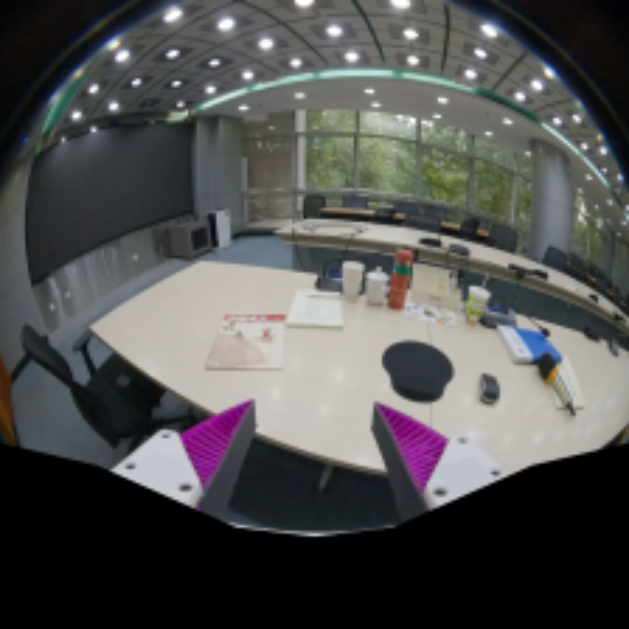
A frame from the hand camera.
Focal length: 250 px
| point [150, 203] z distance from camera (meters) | 3.14 |
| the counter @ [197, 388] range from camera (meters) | 0.54 |
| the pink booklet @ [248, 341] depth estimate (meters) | 0.71 |
